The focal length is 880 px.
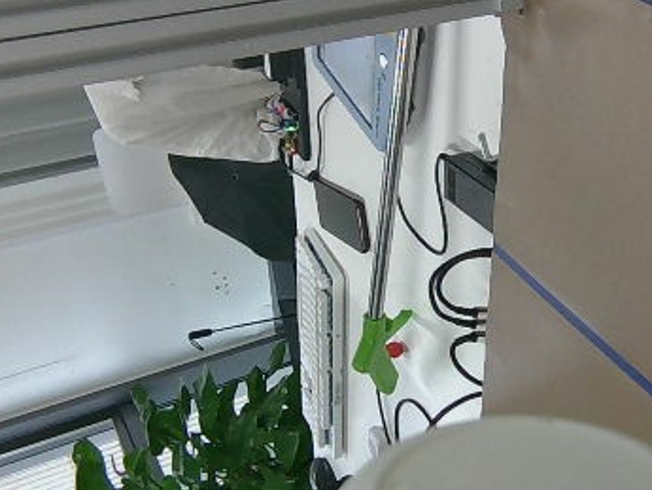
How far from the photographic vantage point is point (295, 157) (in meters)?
1.338

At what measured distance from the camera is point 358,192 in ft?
3.765

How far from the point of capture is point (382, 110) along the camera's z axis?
0.940 meters

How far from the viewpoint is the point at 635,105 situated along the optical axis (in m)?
0.504

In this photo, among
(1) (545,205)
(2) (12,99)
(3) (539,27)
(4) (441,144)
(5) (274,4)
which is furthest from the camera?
(4) (441,144)

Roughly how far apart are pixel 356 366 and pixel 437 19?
21.82 inches

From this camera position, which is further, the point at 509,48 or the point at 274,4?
the point at 509,48

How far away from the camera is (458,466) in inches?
4.84

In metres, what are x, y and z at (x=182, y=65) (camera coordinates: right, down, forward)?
(-0.077, -0.097, 0.494)

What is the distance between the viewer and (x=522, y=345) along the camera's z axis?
0.707 m

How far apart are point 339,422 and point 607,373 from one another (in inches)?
36.81

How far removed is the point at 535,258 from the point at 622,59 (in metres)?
0.191

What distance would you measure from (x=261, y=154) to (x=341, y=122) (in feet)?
1.903

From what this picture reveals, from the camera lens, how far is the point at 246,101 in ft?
5.253

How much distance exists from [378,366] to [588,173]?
52.6 cm

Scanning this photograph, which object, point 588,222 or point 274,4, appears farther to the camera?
point 588,222

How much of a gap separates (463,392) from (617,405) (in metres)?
0.402

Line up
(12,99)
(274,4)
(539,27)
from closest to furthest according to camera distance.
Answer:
(12,99) < (274,4) < (539,27)

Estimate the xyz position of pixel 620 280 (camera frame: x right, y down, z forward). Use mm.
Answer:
(194, 23, 561)

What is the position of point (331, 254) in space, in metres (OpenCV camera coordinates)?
(0.009, 0.014, 1.305)

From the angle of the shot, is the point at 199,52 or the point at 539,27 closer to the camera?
the point at 199,52

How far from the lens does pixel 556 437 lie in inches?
4.88

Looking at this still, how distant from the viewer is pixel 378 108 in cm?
94.9
